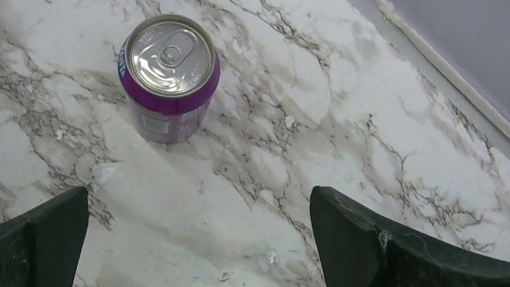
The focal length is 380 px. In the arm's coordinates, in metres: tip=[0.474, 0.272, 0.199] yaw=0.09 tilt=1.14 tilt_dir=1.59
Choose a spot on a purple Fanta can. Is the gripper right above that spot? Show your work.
Purple Fanta can: at (169, 64)
Going straight down, the gripper lands at: (175, 219)
Gap right in the picture ≈ -0.011 m
Gap up in the picture ≈ 0.084 m
Picture right, in the arm's axes = (cos(yaw), sin(yaw)) = (cos(0.09), sin(0.09)) = (0.996, 0.090)
Picture up, in the arm's axes = (-sin(yaw), cos(yaw)) = (-0.090, 0.996)
Move = gap right × picture right + gap up × picture up = -0.011 × (0.996, 0.090) + 0.084 × (-0.090, 0.996) = (-0.019, 0.083) m
New position = tip + move = (0.474, 0.272) + (-0.019, 0.083) = (0.455, 0.355) m
Distance to move = √((-0.019)² + 0.083²) = 0.085 m
Lined up (within 0.02 m)? 0.085 ≥ 0.02, so no
